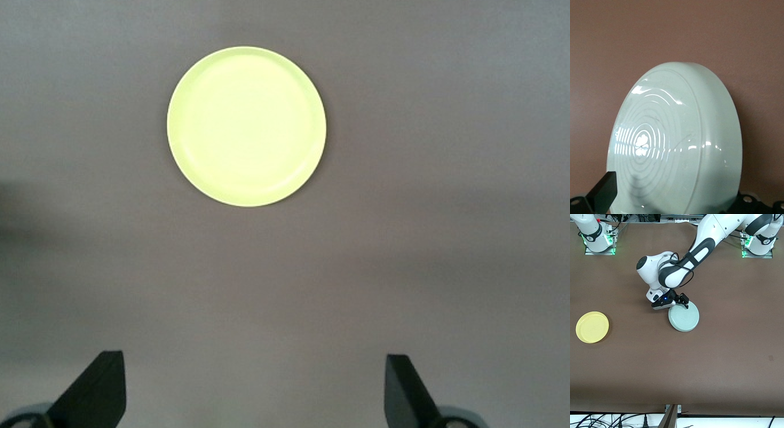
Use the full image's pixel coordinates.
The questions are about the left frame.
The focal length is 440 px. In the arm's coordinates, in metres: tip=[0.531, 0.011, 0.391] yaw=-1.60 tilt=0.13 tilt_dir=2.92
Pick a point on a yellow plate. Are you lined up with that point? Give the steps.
Yellow plate: pixel (248, 126)
Where the gripper would land: (284, 177)
Offset right in the picture ≈ -0.042 m
Offset up in the picture ≈ 0.061 m
Picture right, in the arm's axes = (cos(yaw), sin(yaw)) = (cos(-1.60), sin(-1.60)) = (-0.029, -1.000)
Picture up, in the arm's axes = (-sin(yaw), cos(yaw)) = (1.000, -0.029)
Move = offset right · picture right + offset up · picture up = -0.042 · (-0.029, -1.000) + 0.061 · (1.000, -0.029) = (0.062, 0.040) m
New position = tip + move = (0.531, 0.011) + (0.062, 0.040) = (0.593, 0.051) m
Distance to move = √(0.062² + 0.040²) = 0.074 m
Lined up (within 0.02 m)? 0.074 ≥ 0.02, so no
